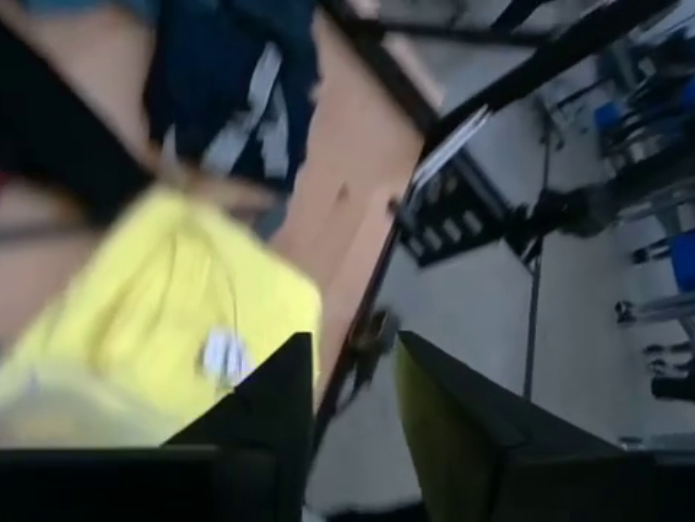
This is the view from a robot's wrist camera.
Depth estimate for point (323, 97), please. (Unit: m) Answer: Roughly 0.646 metres.
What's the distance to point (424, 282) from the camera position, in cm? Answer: Roughly 235.6 centimetres.
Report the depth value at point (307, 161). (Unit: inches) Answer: Roughly 22.6 inches.
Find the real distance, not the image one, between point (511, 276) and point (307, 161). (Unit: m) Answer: Roughly 2.684 metres.
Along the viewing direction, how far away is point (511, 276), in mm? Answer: Roughly 3028 millimetres.
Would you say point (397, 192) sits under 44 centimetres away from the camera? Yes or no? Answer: No.
